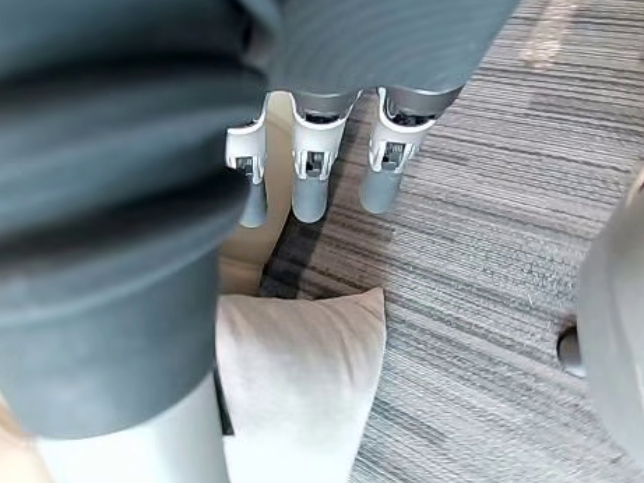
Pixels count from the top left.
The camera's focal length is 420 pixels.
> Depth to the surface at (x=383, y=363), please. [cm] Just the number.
63.2
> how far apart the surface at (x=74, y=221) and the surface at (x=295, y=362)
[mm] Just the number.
403
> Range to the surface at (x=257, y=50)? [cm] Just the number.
6.5
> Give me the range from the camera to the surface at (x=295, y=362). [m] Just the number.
0.430
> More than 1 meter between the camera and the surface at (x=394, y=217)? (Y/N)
N
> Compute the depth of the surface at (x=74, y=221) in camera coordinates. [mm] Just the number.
47
